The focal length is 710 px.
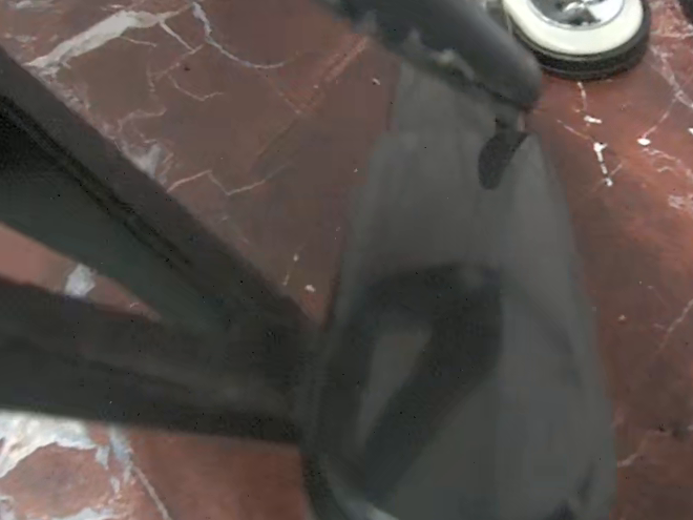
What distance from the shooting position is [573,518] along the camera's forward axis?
5.5 cm

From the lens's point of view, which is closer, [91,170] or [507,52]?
[507,52]

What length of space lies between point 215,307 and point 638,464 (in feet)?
0.31

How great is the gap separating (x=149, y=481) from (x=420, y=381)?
0.11m

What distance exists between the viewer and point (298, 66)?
21.1cm

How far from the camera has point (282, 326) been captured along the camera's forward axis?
9.1cm

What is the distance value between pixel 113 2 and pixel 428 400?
0.21 meters

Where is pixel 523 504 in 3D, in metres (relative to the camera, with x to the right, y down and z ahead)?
(0.014, 0.017, 0.054)

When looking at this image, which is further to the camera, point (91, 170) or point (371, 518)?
point (91, 170)

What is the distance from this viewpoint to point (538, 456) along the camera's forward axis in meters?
0.06

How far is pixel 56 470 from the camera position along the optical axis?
0.16 metres

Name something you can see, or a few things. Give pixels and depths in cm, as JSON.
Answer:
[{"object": "black stapler", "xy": [462, 332], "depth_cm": 6.7}]

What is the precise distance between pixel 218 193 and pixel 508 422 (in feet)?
0.47

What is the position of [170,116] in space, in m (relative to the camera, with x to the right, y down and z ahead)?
(-0.049, -0.039, 0.208)

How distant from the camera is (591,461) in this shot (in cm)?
5.7

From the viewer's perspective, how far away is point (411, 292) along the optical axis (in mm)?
71

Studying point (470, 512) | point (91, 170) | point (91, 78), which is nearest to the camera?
point (470, 512)

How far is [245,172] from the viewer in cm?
19.3
